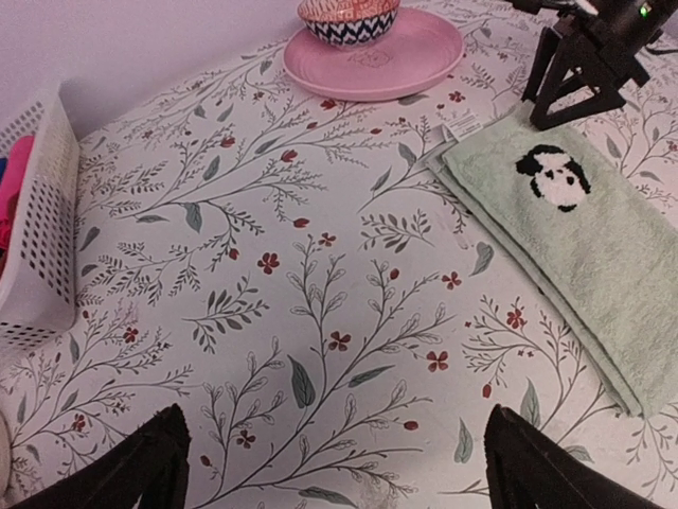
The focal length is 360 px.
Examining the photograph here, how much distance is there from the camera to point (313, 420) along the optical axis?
20.1 centimetres

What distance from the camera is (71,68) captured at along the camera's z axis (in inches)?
13.67

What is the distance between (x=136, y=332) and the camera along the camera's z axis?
0.250 meters

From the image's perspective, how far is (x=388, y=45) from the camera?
37.1 cm

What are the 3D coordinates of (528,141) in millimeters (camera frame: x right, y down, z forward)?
(155, -87, 255)

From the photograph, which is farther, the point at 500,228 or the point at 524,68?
the point at 524,68

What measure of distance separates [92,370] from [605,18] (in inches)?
19.18

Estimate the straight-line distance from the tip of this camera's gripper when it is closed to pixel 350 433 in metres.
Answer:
0.115

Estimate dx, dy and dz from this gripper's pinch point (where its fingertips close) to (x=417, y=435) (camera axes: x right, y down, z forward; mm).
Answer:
(47, 55, 93)

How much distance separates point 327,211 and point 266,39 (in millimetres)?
321

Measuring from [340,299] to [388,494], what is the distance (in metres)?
0.127

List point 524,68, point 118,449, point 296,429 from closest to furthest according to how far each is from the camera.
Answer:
point 118,449 < point 296,429 < point 524,68

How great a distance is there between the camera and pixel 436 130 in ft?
0.975

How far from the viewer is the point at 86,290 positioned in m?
0.280

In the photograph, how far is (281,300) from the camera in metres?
0.244

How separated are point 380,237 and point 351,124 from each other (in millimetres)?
124

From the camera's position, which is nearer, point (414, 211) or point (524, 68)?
point (414, 211)

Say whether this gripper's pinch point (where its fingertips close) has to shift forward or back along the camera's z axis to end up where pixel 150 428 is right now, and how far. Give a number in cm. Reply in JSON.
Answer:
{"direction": "back", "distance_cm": 1.8}

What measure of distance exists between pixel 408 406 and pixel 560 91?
29.6 cm

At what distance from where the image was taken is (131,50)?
0.373 meters

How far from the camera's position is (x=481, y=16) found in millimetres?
397

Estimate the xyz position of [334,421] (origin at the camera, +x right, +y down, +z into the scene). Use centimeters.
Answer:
(-0.1, 10.2, 19.8)

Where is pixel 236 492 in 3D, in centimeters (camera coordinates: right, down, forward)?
(-6.1, 15.0, 18.3)

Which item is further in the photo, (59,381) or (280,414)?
(59,381)

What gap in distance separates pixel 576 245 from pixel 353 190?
17.1 cm

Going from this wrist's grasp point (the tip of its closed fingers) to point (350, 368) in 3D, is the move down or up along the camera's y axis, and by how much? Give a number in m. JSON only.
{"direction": "down", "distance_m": 0.021}

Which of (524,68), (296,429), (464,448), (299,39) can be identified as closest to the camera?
(464,448)
